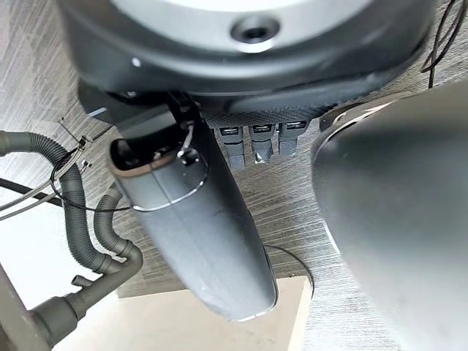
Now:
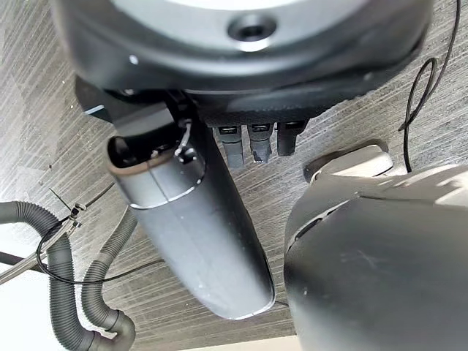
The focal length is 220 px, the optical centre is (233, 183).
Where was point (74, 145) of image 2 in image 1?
hidden
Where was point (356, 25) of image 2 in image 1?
on the gripper
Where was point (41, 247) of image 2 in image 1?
[54, 175]
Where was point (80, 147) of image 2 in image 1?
hidden
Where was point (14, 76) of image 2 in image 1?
[22, 26]
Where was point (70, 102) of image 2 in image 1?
hidden
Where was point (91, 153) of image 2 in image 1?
hidden
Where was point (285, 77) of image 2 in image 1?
on the gripper
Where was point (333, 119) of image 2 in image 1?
hidden
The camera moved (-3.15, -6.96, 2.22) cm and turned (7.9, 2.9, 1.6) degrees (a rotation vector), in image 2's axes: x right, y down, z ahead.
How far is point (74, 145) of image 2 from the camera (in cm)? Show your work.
Match in image 1: hidden, so can't triangulate
Depth ≈ 105.5 cm
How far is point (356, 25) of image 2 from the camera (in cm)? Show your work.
Match in image 1: it moves with the camera, so can't triangulate
Depth ≈ 4.1 cm
